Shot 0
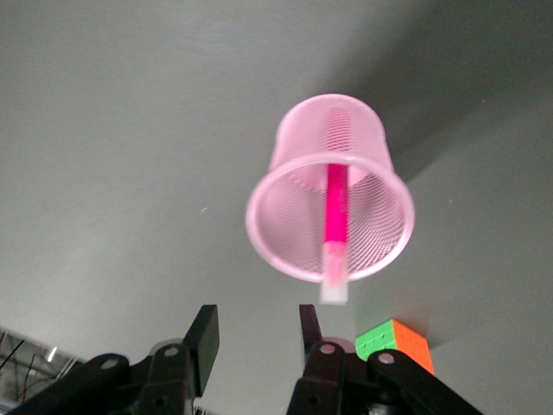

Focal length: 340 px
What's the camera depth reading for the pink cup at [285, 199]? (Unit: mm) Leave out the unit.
237
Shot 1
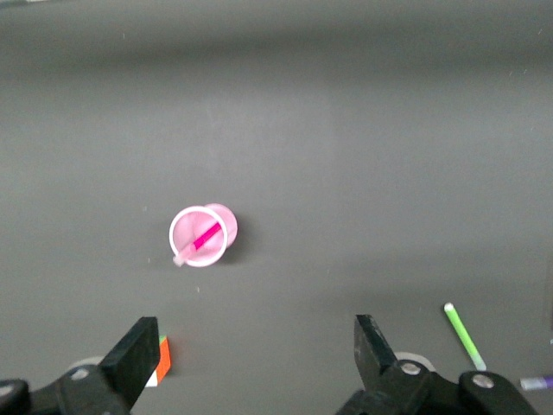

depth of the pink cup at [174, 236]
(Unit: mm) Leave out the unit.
510
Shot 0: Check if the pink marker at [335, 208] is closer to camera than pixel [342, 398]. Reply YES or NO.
NO
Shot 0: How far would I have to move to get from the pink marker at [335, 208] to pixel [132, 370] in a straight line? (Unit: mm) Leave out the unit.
143
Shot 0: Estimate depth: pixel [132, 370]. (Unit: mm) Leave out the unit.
115
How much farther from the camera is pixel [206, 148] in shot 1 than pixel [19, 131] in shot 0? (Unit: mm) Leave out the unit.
302
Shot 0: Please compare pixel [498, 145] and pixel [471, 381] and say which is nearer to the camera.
pixel [498, 145]
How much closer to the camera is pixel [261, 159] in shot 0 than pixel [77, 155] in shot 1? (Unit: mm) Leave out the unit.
332
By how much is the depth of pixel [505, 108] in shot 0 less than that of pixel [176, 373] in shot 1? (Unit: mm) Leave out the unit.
409
